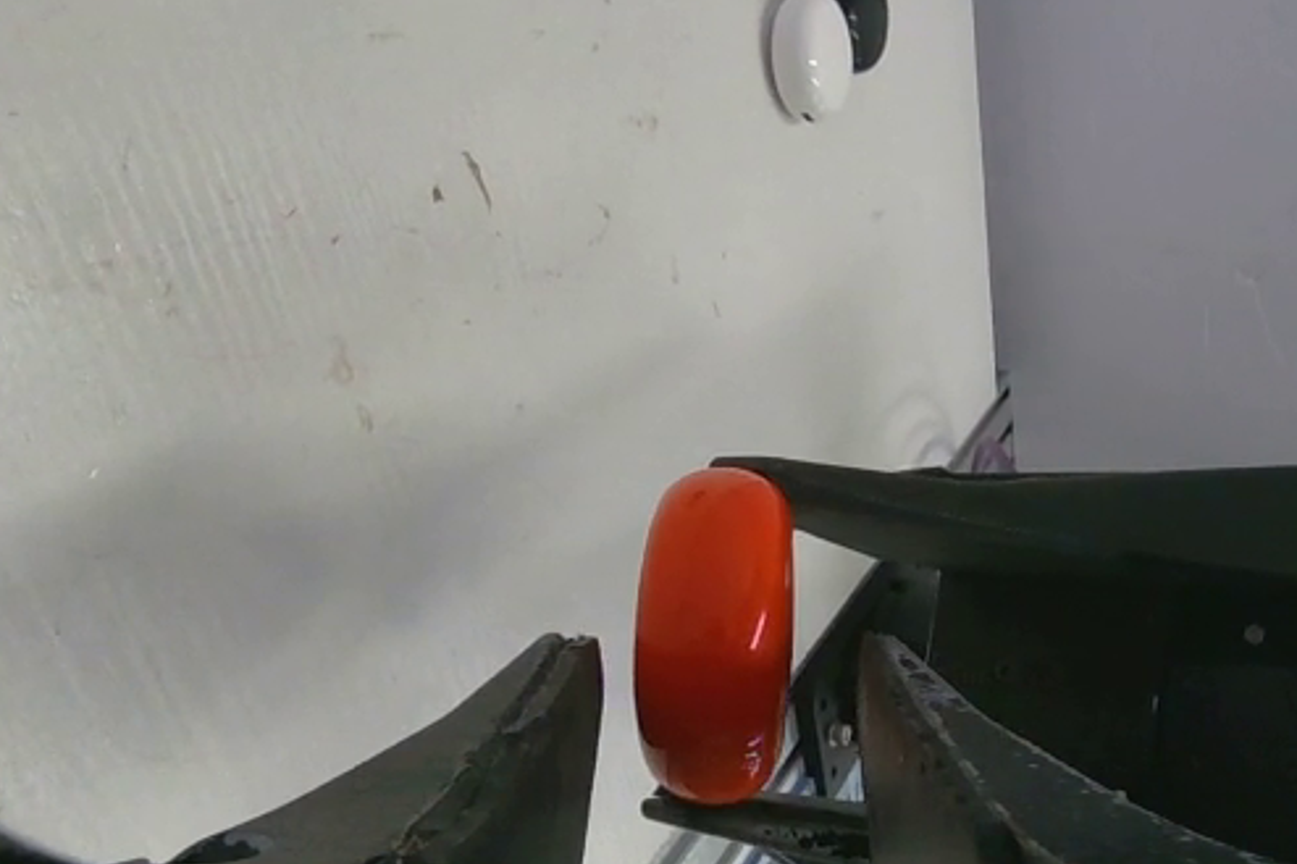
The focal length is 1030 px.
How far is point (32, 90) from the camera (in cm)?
17.1
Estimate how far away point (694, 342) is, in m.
0.37
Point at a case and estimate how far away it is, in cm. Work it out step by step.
Pixel: (718, 634)
Endpoints: (705, 802), (722, 469)
Size in pixels = √((722 - 705)² + (802 - 469)²) = 333 px
Actual size ≈ 4.8 cm
Depth = focal length × actual size / size in pixels = 1030 × 4.8 / 333 = 14.8 cm
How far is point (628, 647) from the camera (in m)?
0.34
